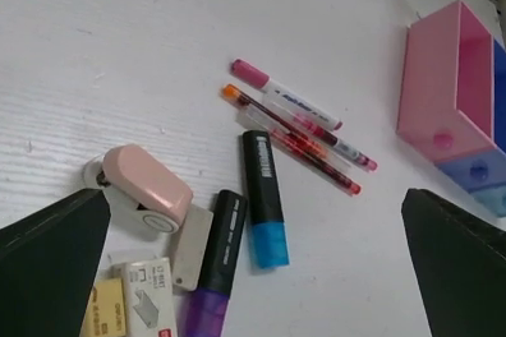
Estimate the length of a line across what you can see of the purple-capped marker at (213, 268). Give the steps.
True size ≈ 2.1 cm
Opposite edges: (202, 266), (234, 273)
Apparent size = sqrt((234 - 202)^2 + (273 - 266)^2) = 33 px
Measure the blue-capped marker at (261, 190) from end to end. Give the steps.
True size ≈ 10.2 cm
Opposite edges: (255, 131), (270, 268)
Apparent size = sqrt((270 - 255)^2 + (268 - 131)^2) = 138 px
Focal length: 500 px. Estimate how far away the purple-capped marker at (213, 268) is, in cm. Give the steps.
Distance = focal length * true size / apparent size = 500 * 2.1 / 33 = 31.8 cm
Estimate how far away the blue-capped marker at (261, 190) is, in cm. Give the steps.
Distance = focal length * true size / apparent size = 500 * 10.2 / 138 = 37.0 cm
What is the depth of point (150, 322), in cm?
28.5
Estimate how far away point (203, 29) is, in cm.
39.3
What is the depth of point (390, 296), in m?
0.454
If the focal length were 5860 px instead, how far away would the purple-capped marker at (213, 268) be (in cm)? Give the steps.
Distance = focal length * true size / apparent size = 5860 * 2.1 / 33 = 372.9 cm
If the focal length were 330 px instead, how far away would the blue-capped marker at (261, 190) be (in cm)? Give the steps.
Distance = focal length * true size / apparent size = 330 * 10.2 / 138 = 24.4 cm
